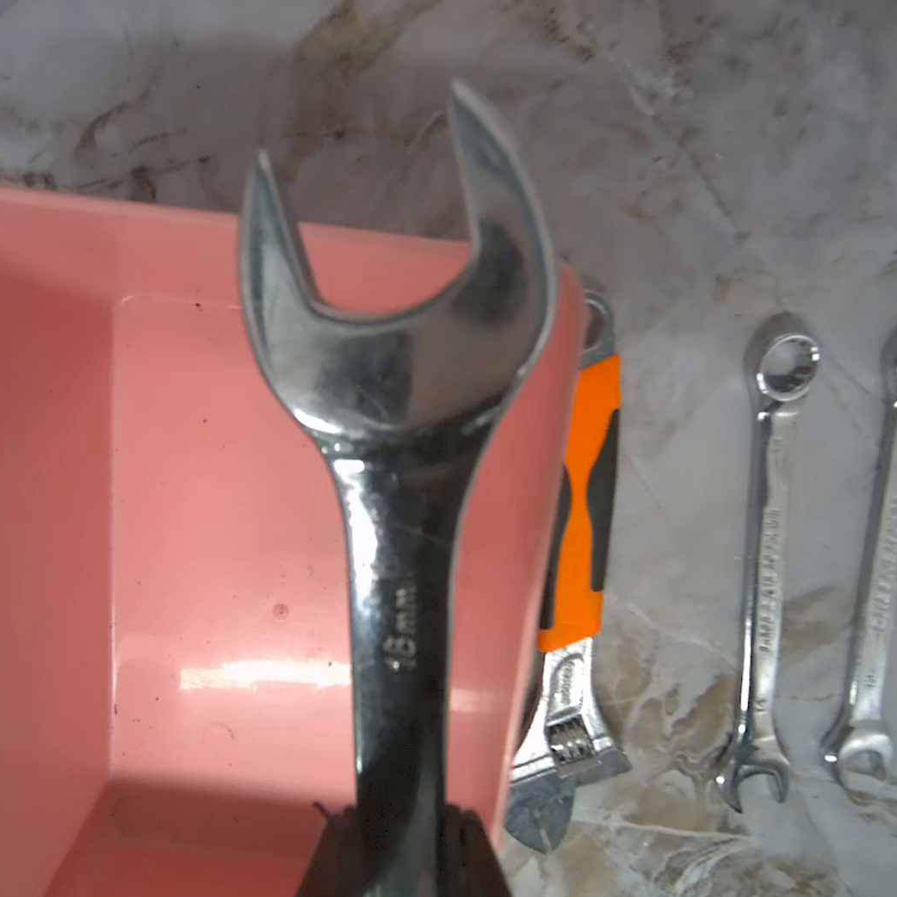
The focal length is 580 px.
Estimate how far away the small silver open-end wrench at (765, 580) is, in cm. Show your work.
Actual size ≈ 17.1 cm
Edges: (752, 775), (784, 316)
Size in the image = √((784 − 752)² + (775 − 316)²) = 460 px
Depth = focal length × actual size ÷ size in the image = 580 × 17.1 ÷ 460 = 21.6 cm
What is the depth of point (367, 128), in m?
0.196
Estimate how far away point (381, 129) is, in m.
0.196
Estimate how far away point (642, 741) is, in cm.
24.1
